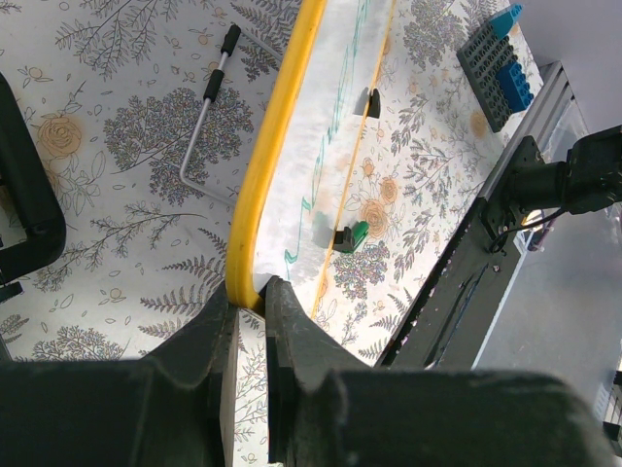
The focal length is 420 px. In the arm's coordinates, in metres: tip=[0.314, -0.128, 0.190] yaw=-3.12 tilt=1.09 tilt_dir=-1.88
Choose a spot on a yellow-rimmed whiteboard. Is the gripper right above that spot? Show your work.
Yellow-rimmed whiteboard: pixel (293, 190)
Going straight down, the gripper lands at: (126, 290)
Offset right in the picture ≈ 0.014 m
Offset up in the picture ≈ 0.037 m
Picture right, in the arm's axes = (cos(yaw), sin(yaw)) = (cos(-3.12), sin(-3.12)) = (-1.000, -0.022)
Picture up, in the arm's axes = (-sin(yaw), cos(yaw)) = (0.022, -1.000)
Move = offset right · picture right + offset up · picture up = 0.014 · (-1.000, -0.022) + 0.037 · (0.022, -1.000) = (-0.013, -0.037) m
Target = tip + move = (0.314, -0.128) + (-0.013, -0.037) = (0.301, -0.165) m
Distance to move = √((-0.013)² + (-0.037)²) = 0.039 m
Lined up (within 0.02 m)? 0.039 ≥ 0.02, so no
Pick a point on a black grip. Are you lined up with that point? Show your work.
Black grip: pixel (230, 41)
Going straight down, the gripper lands at: (126, 290)
Offset right in the picture ≈ 0.077 m
Offset up in the picture ≈ 0.211 m
Picture right, in the arm's axes = (cos(yaw), sin(yaw)) = (cos(-3.12), sin(-3.12)) = (-1.000, -0.022)
Picture up, in the arm's axes = (-sin(yaw), cos(yaw)) = (0.022, -1.000)
Move = offset right · picture right + offset up · picture up = 0.077 · (-1.000, -0.022) + 0.211 · (0.022, -1.000) = (-0.072, -0.213) m
Target = tip + move = (0.314, -0.128) + (-0.072, -0.213) = (0.242, -0.341) m
Distance to move = √((-0.072)² + (-0.213)²) = 0.225 m
Lined up (within 0.02 m)? 0.225 ≥ 0.02, so no
